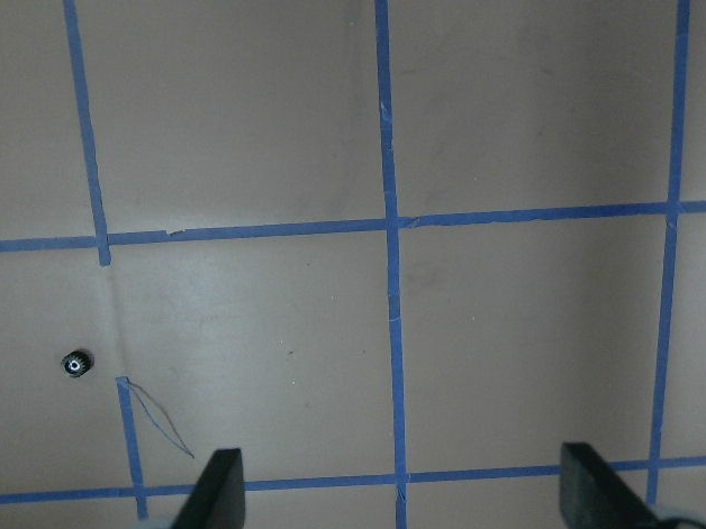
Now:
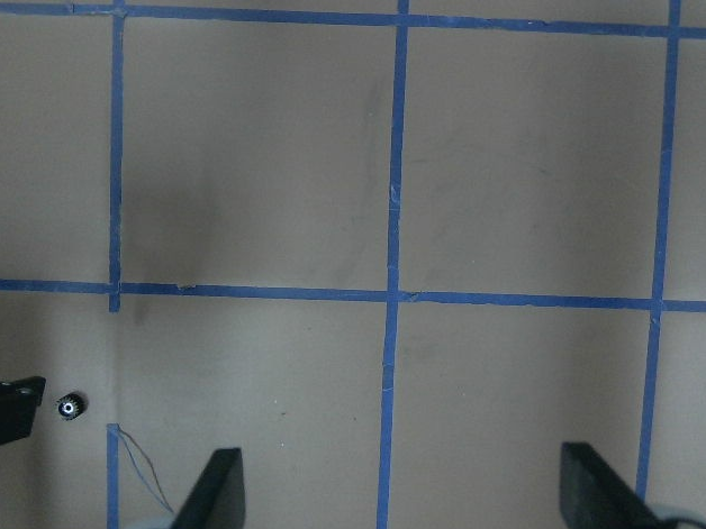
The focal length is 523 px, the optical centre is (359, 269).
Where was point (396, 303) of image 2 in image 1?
[396, 230]
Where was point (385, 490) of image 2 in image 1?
[400, 418]
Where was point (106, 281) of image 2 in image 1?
[92, 234]
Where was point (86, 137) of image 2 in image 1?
[46, 81]
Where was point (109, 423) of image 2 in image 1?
[118, 377]
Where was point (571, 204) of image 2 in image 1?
[578, 106]
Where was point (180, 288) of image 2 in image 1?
[169, 234]
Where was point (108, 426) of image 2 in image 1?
[117, 379]
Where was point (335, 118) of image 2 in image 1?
[313, 32]
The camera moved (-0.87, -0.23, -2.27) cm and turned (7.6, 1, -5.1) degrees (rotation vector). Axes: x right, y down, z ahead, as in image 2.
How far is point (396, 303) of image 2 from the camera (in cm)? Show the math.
Same point in image 1: (396, 230)
Lens distortion: small
With the camera's turn undone = (396, 230) rotated by (-7.6, -1, 5.1) degrees = (387, 302)
Disparity in x = 387 − 396 = -9 px, too small to triangulate
Estimated depth ≈ 46.7 cm
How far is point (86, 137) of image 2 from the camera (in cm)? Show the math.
Same point in image 1: (46, 81)
Lens distortion: small
With the camera's turn undone = (46, 81) rotated by (-7.6, -1, 5.1) degrees = (61, 128)
Disparity in x = 61 − 86 = -25 px
Pixels from centre = 61 − 359 = -298 px
Depth = (focal length × move right − pixels from centre × move ahead) ÷ disparity = (523 × (-0.87) − (-298) × (-2.27)) ÷ (-25) = (-455.01 − 676.46) ÷ (-25) = -1131.47 ÷ (-25) = 45.3 cm
